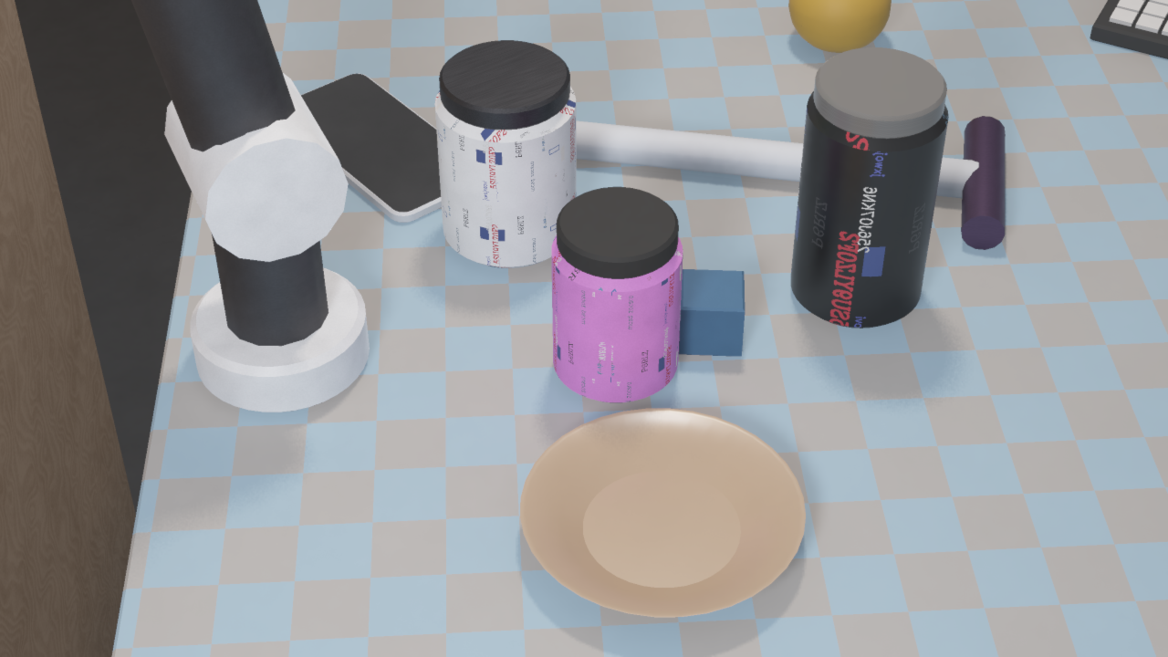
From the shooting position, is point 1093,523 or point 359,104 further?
point 359,104

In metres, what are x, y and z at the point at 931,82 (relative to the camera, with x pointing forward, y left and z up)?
(1.014, -0.193, 0.136)

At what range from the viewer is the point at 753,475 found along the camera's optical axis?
0.980m

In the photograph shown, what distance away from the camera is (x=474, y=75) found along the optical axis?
42.55 inches

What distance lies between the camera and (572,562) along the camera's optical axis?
0.935 meters

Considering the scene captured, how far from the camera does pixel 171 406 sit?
3.411 feet

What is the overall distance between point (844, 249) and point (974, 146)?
0.627 ft

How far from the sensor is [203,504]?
3.223 ft

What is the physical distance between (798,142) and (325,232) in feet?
1.285

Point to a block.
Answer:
(712,312)

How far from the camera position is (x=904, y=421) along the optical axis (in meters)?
1.030

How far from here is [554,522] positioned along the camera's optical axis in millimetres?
956

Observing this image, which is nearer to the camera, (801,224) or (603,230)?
(603,230)

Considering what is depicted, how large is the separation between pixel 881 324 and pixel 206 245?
0.422 metres

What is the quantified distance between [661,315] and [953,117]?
1.176ft

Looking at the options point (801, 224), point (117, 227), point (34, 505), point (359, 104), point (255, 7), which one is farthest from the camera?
point (117, 227)

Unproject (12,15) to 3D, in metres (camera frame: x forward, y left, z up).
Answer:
(1.511, 0.473, 0.258)

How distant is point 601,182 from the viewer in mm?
1201
